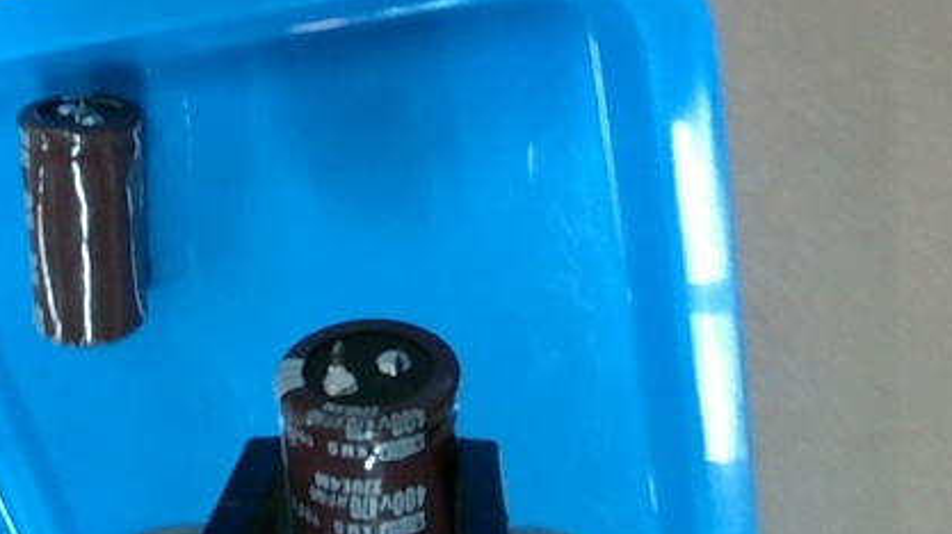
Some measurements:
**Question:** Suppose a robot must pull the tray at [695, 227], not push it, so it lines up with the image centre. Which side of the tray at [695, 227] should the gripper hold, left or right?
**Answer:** left

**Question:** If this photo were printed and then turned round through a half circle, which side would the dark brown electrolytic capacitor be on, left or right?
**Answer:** right

